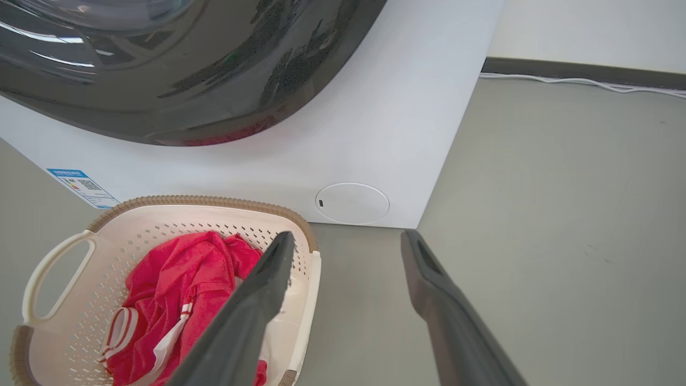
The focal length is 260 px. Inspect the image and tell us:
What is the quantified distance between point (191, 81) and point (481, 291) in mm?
446

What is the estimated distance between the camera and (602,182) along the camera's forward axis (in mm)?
509

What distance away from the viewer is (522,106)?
0.658 meters

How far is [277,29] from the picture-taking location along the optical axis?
7.58 inches

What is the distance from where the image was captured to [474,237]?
0.450 meters

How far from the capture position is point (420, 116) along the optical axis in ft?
0.908

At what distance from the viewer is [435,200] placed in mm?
497

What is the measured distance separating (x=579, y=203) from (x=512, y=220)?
0.475 ft

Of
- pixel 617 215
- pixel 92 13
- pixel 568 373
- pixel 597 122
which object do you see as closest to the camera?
pixel 92 13

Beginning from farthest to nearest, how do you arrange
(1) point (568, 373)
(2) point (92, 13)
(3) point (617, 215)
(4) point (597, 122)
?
(4) point (597, 122), (3) point (617, 215), (1) point (568, 373), (2) point (92, 13)

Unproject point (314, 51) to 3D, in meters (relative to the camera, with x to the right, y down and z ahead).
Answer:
(-0.022, -0.125, 0.201)

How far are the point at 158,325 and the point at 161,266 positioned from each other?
7.7 cm

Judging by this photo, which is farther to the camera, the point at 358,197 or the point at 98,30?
the point at 358,197

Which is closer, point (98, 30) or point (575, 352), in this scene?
point (98, 30)

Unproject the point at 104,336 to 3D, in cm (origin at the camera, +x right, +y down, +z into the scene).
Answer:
(-30.0, 15.5, 31.9)

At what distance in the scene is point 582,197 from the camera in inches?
19.28

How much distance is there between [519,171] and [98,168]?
73.4 cm

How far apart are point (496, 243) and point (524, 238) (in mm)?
51

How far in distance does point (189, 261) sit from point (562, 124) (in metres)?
0.820

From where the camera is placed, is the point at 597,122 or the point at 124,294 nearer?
the point at 124,294

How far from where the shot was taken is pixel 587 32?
2.174 feet

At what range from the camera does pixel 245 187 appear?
0.382m

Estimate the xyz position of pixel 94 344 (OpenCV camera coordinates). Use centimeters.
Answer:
(-30.2, 15.8, 30.6)
